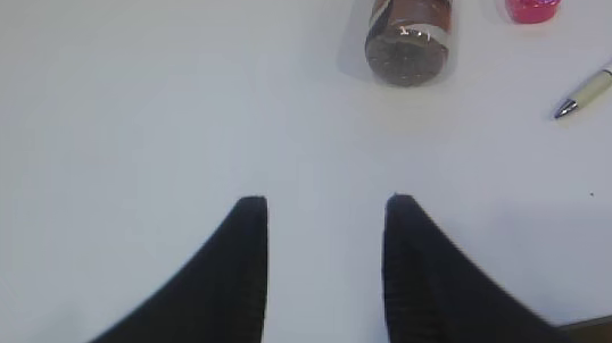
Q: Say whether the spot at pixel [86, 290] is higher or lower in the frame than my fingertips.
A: Lower.
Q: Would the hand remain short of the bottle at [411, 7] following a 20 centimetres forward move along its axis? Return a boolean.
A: True
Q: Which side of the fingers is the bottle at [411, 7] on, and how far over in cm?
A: Right: 6 centimetres.
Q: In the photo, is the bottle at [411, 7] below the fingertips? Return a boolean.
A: False.
